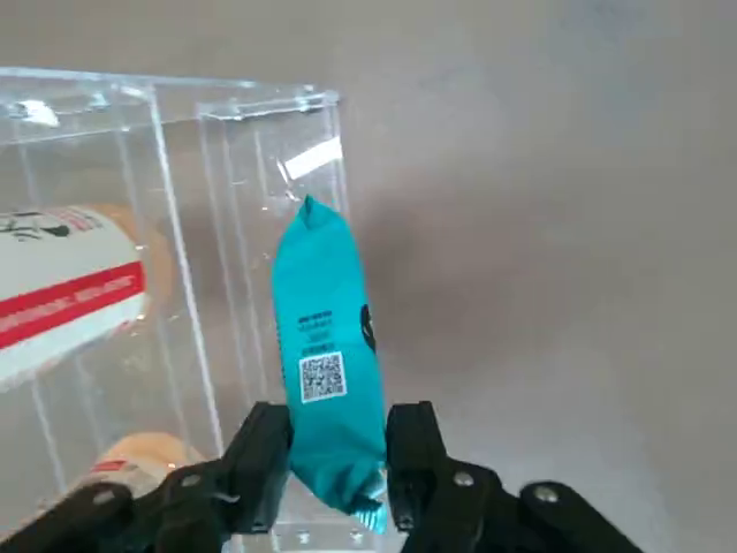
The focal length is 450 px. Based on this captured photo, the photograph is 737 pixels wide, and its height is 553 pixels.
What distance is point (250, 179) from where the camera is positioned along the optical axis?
286 mm

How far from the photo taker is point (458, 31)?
0.842ft

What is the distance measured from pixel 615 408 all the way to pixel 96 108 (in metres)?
0.396

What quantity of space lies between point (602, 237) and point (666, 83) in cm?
9.3

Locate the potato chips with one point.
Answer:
[329,377]

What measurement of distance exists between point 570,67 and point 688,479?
28.7 cm

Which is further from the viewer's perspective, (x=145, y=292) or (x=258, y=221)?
(x=258, y=221)

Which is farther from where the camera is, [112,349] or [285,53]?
[112,349]

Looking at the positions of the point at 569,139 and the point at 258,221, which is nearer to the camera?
the point at 569,139

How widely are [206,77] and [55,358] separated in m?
0.190

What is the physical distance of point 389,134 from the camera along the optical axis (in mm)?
273

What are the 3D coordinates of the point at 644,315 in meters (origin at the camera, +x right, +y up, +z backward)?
(0.175, -0.022, -0.284)

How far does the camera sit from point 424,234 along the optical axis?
0.285m

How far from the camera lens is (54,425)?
341 mm

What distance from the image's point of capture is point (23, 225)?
16.0cm

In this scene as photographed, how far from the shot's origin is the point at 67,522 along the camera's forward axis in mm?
82

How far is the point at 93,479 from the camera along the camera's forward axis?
0.704 ft

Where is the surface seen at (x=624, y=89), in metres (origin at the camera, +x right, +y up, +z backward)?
(0.146, 0.111, -0.256)
